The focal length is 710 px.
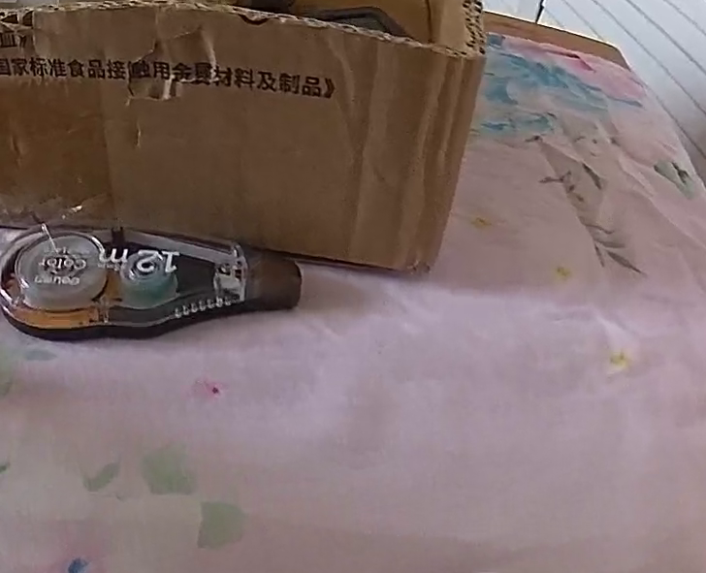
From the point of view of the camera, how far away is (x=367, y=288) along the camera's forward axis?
8.47 inches

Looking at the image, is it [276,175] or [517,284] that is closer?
[276,175]

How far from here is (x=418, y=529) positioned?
0.159 m

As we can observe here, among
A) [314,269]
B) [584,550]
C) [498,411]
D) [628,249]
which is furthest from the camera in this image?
[628,249]

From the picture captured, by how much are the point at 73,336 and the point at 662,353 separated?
0.176m

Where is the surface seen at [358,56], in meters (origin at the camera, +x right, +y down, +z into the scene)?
(0.003, -0.056, 0.171)

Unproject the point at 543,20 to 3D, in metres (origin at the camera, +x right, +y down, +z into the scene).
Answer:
(0.212, -0.290, 0.730)

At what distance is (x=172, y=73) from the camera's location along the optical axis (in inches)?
6.97

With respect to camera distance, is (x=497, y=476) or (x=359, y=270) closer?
(x=497, y=476)

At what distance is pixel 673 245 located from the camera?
259 millimetres

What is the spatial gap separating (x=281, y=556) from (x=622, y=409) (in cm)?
10.6

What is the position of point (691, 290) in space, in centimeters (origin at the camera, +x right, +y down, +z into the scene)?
(12.2, -0.3, 24.1)

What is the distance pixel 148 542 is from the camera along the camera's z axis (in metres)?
0.147

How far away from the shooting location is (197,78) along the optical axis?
17.8cm

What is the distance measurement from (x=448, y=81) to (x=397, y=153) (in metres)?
0.025

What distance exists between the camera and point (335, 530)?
156mm

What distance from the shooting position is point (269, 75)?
0.576ft

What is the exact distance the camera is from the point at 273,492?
162 mm

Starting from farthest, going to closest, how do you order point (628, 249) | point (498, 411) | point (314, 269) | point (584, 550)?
point (628, 249), point (314, 269), point (498, 411), point (584, 550)

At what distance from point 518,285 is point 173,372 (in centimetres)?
11.1

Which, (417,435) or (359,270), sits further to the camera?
(359,270)

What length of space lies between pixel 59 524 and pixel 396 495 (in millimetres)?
79
